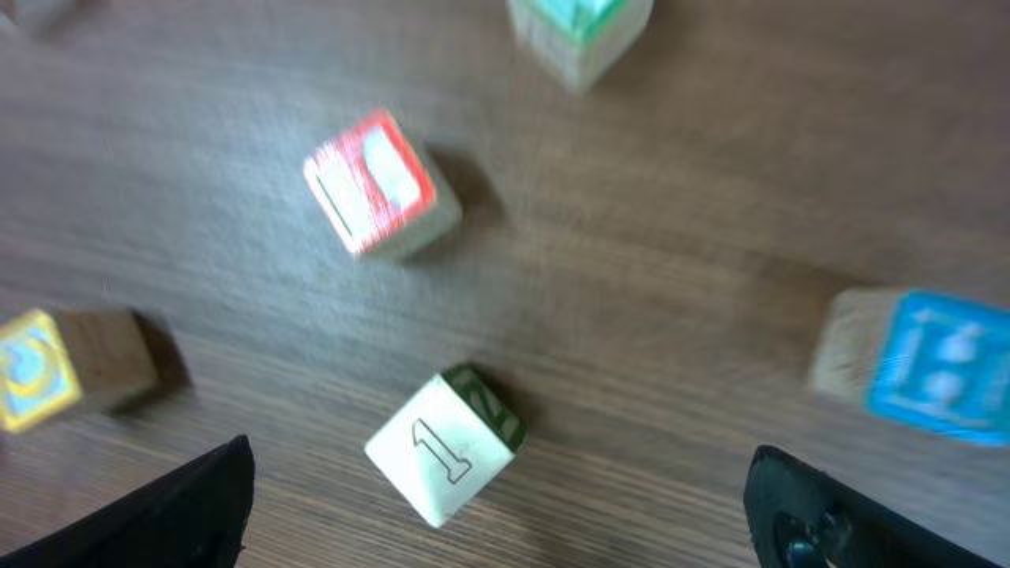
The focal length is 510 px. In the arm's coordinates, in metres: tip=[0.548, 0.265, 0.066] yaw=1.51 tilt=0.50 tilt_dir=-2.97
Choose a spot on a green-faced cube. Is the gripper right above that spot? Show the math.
Green-faced cube: at (444, 447)
Spot straight below the gripper: (527, 405)
Error right in the image ~ -0.020 m
Error up in the image ~ -0.006 m
Image right, in the arm's axes = (cos(yaw), sin(yaw)) = (cos(1.51), sin(1.51)) = (0.061, 0.998)
Image up, in the arm's axes = (-sin(yaw), cos(yaw)) = (-0.998, 0.061)
Move = error right * image right + error up * image up = -0.020 * (0.061, 0.998) + (-0.006) * (-0.998, 0.061) = (0.005, -0.020) m
Target = tip + move = (0.548, 0.265) + (0.005, -0.020) = (0.553, 0.245) m
Length of the move = sqrt(0.005**2 + (-0.020)**2) = 0.021 m
Lined up (within 0.02 m)? 0.021 >= 0.02, so no
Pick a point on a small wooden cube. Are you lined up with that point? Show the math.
Small wooden cube: at (74, 357)
Spot straight below the gripper: (527, 405)
Error right in the image ~ -0.137 m
Error up in the image ~ 0.016 m
Image right, in the arm's axes = (cos(yaw), sin(yaw)) = (cos(1.51), sin(1.51)) = (0.061, 0.998)
Image up, in the arm's axes = (-sin(yaw), cos(yaw)) = (-0.998, 0.061)
Move = error right * image right + error up * image up = -0.137 * (0.061, 0.998) + 0.016 * (-0.998, 0.061) = (-0.024, -0.136) m
Target = tip + move = (0.548, 0.265) + (-0.024, -0.136) = (0.524, 0.129) m
Length of the move = sqrt((-0.024)**2 + (-0.136)**2) = 0.138 m
Lined up (within 0.02 m)? 0.138 >= 0.02, so no
